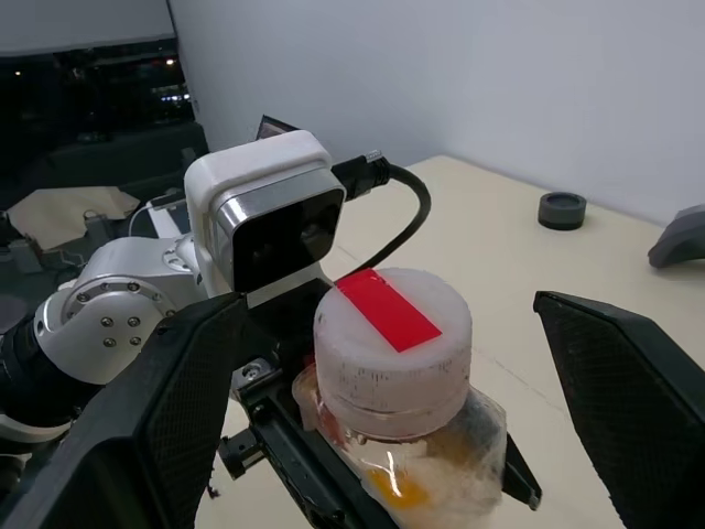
closer to camera (the white cap at 393,330 vs the spot at pixel 23,390): The white cap at 393,330
closer to camera (the spot at pixel 616,454 vs the spot at pixel 252,195): The spot at pixel 616,454
closer to camera (the spot at pixel 479,514 vs the spot at pixel 647,500): The spot at pixel 647,500
closer to camera (the spot at pixel 458,357 vs the spot at pixel 227,198): The spot at pixel 458,357
line length the white cap at 393,330 to the spot at pixel 252,195: 62mm
Euclidean the spot at pixel 647,500–the spot at pixel 616,454: 8mm
3D dist the spot at pixel 23,390 to the spot at pixel 227,198: 176mm
